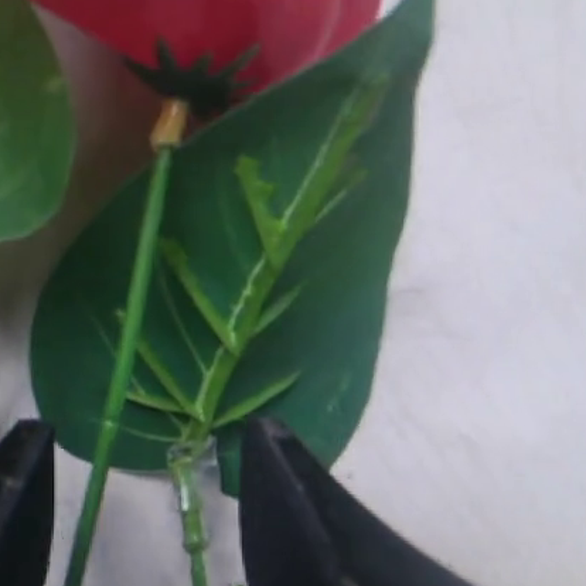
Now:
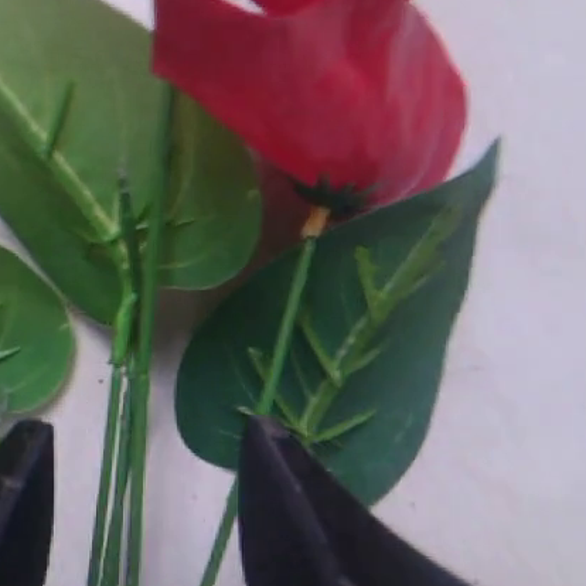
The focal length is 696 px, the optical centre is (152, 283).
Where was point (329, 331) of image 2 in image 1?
[216, 281]
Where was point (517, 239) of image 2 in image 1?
[477, 123]
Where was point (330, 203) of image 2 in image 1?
[186, 90]
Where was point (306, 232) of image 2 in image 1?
[156, 139]
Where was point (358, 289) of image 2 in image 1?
[248, 218]
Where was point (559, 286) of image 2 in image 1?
[536, 182]
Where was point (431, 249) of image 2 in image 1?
[345, 149]
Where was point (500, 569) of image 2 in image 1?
[474, 556]
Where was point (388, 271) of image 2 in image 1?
[286, 187]
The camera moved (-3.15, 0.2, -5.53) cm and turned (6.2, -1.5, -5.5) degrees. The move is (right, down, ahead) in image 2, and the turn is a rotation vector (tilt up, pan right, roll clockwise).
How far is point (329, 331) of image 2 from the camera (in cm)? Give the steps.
In image 1: (216, 281)
Lens distortion: small
With the camera's turn undone = (216, 281) rotated by (-6.2, 1.5, 5.5) degrees = (231, 364)
Disparity in x = 231 − 329 = -98 px
Pixels from centre = 231 − 152 = 79 px
Depth = (focal length × move right − pixels from centre × move ahead) ÷ disparity = (696 × (-3.15) − 79 × (-5.53)) ÷ (-98) = (-2192.4 − (-436.87)) ÷ (-98) = -1755.53 ÷ (-98) = 17.9 cm
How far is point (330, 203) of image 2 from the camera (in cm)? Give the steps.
In image 1: (186, 90)
Lens distortion: small
With the camera's turn undone = (186, 90) rotated by (-6.2, 1.5, 5.5) degrees = (218, 174)
Disparity in x = 218 − 330 = -112 px
Pixels from centre = 218 − 152 = 66 px
Depth = (focal length × move right − pixels from centre × move ahead) ÷ disparity = (696 × (-3.15) − 66 × (-5.53)) ÷ (-112) = (-2192.4 − (-364.98)) ÷ (-112) = -1827.42 ÷ (-112) = 16.3 cm
